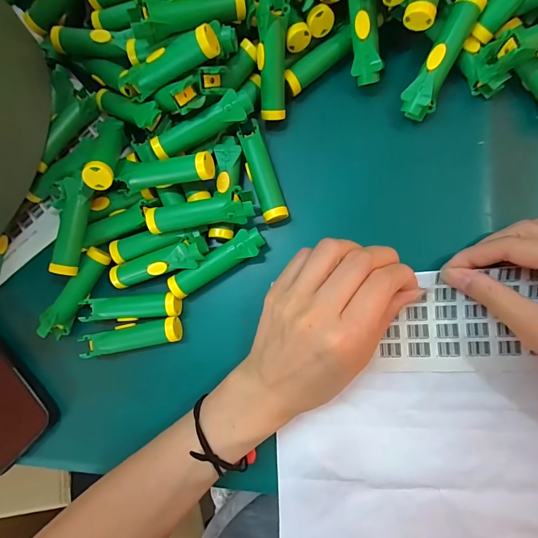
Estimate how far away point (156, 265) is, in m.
0.268
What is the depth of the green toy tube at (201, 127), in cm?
26.9
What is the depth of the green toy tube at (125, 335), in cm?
28.0
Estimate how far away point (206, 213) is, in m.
0.254
